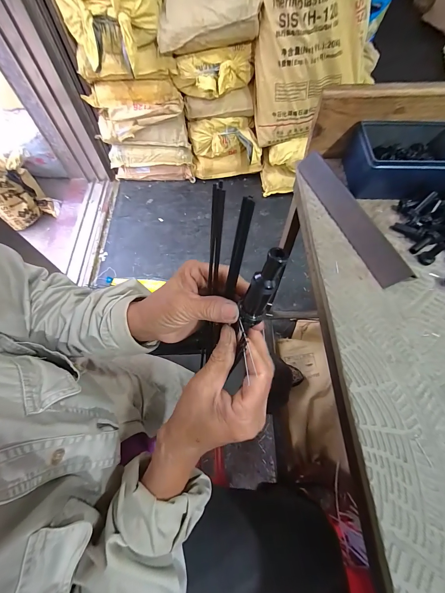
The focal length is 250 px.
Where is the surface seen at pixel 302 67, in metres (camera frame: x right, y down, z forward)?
(0.336, -0.957, 1.051)

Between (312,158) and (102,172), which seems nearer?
(312,158)

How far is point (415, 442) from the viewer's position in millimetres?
243

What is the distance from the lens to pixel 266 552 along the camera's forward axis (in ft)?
1.098

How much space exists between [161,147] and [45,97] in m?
0.574

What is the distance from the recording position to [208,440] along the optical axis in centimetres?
19.2

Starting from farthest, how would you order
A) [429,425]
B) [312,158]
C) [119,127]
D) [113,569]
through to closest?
[119,127] → [312,158] → [429,425] → [113,569]

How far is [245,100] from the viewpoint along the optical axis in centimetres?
125.9

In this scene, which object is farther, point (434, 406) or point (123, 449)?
point (123, 449)

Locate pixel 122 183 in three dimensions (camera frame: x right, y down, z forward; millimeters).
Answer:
(-639, -727, 1614)

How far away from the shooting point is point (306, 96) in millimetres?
1120

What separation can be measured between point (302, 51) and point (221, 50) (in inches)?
13.98

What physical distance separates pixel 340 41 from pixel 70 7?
106.2cm

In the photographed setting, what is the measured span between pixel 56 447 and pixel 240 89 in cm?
155.5

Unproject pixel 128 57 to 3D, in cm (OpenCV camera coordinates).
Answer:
(-36.9, -93.5, 98.4)

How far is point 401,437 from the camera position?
0.245 m

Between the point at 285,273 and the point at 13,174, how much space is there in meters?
1.599

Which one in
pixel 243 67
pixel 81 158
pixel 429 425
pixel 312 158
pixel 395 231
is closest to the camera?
pixel 429 425

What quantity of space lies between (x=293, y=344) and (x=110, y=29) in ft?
4.762

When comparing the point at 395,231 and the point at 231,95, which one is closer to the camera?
the point at 395,231

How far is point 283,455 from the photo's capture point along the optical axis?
807mm

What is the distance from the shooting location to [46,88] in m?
1.201

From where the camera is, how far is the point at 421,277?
0.326 m
